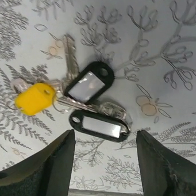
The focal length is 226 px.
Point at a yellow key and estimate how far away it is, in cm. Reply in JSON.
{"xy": [36, 98], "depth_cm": 18.6}
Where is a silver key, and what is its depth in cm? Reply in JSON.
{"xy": [69, 58], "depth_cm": 15.8}
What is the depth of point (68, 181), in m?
0.123
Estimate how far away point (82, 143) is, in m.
0.204
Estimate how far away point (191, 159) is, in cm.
16.8
